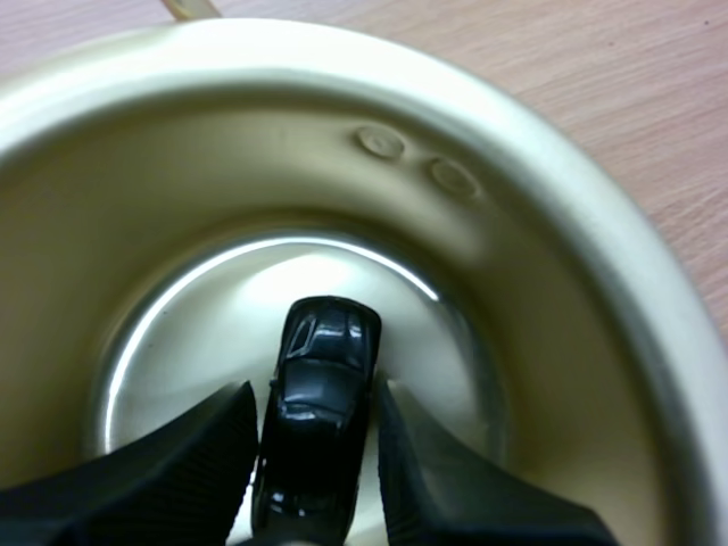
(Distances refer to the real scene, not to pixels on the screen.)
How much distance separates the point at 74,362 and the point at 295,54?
10.3 centimetres

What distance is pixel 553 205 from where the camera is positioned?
0.071 m

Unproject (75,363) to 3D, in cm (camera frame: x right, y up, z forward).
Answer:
(-8.1, -2.4, 12.1)

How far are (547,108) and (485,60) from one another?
2.6 cm

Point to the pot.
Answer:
(535, 286)

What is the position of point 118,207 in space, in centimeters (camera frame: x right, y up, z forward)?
(-5.7, 1.6, 10.1)

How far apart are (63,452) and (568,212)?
0.141m

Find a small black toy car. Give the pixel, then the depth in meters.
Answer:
[321, 411], 0.101 meters

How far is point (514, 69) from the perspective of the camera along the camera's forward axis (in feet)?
0.467

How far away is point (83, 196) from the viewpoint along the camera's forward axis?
0.093 metres

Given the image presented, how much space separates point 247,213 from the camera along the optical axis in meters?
0.123

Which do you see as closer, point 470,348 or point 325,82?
point 325,82

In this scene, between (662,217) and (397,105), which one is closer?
(397,105)

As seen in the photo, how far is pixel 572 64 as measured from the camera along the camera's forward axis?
0.463 feet

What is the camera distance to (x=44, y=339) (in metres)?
0.111

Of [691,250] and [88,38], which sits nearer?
[691,250]

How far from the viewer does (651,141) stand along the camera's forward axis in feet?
0.449

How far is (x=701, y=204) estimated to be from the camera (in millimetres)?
134

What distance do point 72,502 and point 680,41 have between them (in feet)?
0.631
